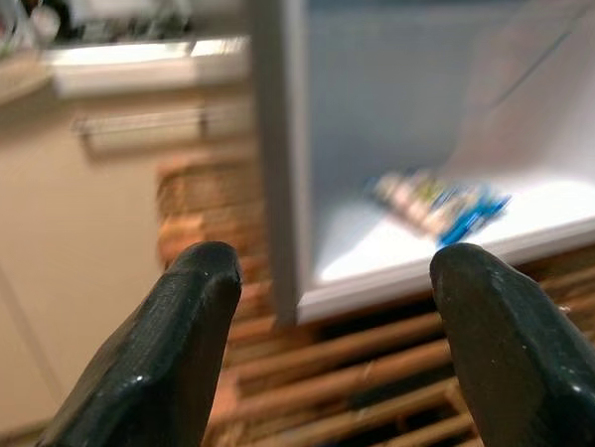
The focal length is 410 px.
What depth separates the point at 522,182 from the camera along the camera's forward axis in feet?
1.54

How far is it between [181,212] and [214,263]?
475 mm

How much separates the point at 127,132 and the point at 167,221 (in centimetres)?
23.4

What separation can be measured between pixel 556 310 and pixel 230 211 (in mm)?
457

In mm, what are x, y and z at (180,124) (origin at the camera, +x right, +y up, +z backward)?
(-197, 166, -683)

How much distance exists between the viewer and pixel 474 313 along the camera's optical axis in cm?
8.0

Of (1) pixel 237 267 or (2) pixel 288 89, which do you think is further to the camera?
(2) pixel 288 89

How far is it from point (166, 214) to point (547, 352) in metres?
0.52

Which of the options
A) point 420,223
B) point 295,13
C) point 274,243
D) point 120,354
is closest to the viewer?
point 120,354

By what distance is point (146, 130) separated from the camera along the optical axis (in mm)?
670

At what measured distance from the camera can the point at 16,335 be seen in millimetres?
787

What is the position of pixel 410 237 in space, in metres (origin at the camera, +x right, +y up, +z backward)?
(0.109, -0.014, -0.388)

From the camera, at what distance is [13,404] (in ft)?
2.84

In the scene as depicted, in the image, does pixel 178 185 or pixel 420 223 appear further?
pixel 178 185

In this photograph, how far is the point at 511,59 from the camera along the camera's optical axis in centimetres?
50.1

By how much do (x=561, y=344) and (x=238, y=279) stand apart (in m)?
0.07

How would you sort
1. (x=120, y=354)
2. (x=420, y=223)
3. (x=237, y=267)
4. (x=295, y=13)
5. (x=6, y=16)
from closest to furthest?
1. (x=120, y=354)
2. (x=237, y=267)
3. (x=295, y=13)
4. (x=420, y=223)
5. (x=6, y=16)

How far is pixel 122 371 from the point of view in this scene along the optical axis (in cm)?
5.8

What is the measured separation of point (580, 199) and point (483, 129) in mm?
172

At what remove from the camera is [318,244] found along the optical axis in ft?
1.27

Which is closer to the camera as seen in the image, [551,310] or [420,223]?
[551,310]

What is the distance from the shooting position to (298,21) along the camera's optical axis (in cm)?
23.6

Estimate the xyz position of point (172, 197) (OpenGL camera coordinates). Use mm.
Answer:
(-181, 38, -590)
